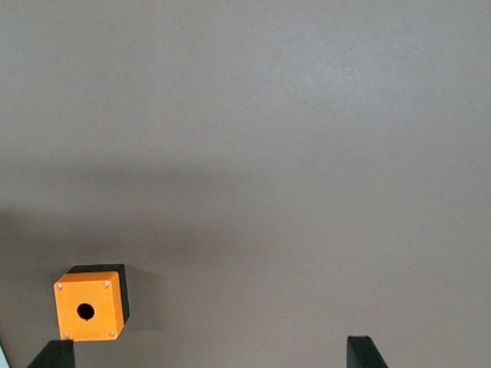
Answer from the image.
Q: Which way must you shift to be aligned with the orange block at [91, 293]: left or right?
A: left
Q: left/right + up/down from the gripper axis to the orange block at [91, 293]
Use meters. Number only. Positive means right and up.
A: -0.17, -0.13
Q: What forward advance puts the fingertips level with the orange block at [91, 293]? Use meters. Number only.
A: 0.39
